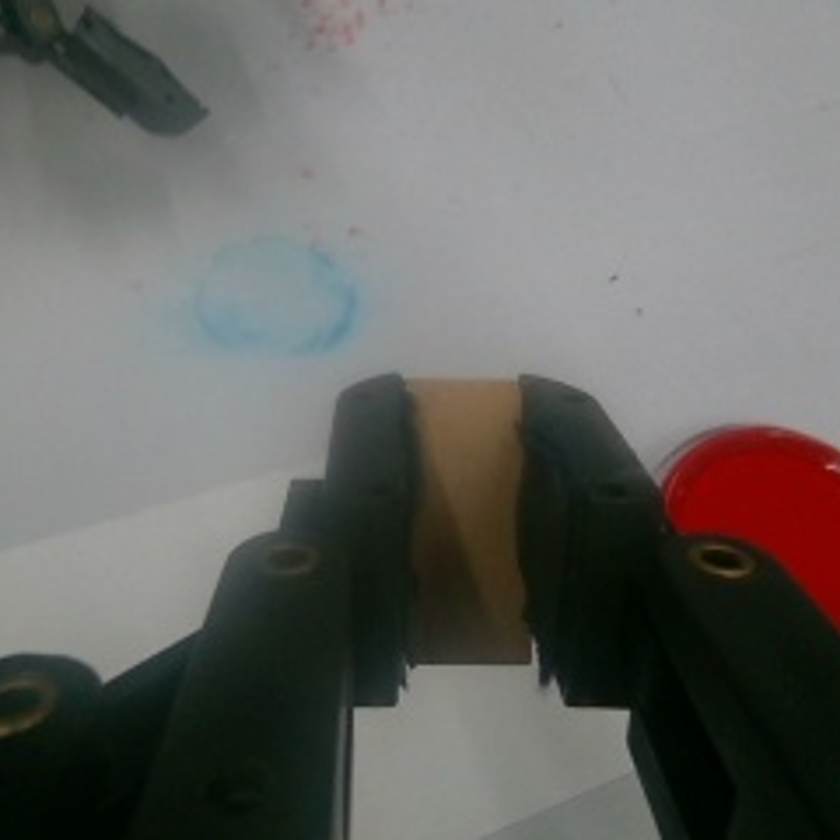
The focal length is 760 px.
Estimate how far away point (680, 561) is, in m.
0.072
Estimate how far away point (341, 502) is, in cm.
8.0
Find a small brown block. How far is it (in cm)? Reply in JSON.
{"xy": [467, 628], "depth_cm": 9.6}
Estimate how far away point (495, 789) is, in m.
0.176
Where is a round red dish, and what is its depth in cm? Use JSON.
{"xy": [761, 484], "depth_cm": 20.7}
